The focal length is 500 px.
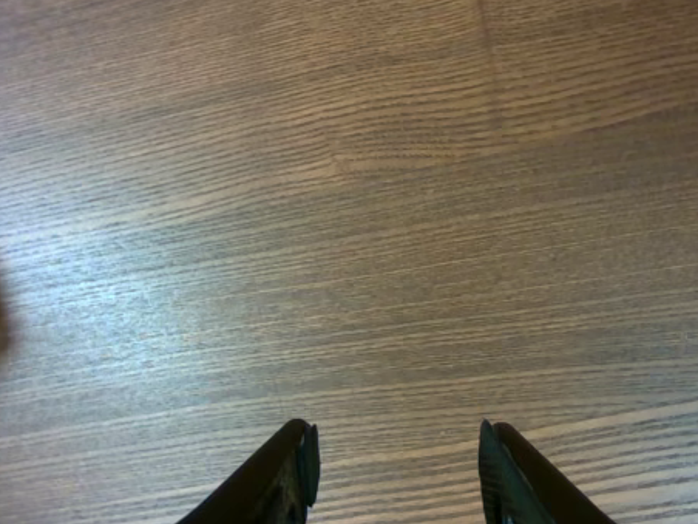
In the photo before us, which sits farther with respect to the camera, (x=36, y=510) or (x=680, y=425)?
(x=36, y=510)

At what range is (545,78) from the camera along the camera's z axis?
8.27 inches

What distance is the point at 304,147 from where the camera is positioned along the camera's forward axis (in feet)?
0.751

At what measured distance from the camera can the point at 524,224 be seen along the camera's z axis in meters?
0.209

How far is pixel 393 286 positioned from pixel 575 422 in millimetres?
96

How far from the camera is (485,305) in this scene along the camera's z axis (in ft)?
0.690

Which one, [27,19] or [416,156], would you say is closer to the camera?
[416,156]

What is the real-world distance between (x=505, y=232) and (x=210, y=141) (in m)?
0.140

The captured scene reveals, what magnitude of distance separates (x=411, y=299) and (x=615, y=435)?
0.102 meters

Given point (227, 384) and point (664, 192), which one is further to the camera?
point (227, 384)

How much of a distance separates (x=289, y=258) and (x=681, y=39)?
0.640ft

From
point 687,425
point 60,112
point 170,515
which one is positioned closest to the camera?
point 687,425

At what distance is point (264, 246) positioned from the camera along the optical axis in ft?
0.755

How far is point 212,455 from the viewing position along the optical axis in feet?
0.755

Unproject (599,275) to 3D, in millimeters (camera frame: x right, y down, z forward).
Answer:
(106, 6, 202)

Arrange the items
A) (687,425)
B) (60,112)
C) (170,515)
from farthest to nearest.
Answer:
1. (60,112)
2. (170,515)
3. (687,425)

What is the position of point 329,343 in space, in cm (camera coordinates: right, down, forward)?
(-0.8, 3.6, 22.2)

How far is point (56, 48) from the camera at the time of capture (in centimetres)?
25.5

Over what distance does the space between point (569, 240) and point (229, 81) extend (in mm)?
169

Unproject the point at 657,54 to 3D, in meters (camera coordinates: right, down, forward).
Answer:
(0.132, -0.089, 0.201)

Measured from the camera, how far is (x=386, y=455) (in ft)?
0.706

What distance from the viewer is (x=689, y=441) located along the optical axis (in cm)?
19.2

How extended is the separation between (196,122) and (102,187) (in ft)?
0.179
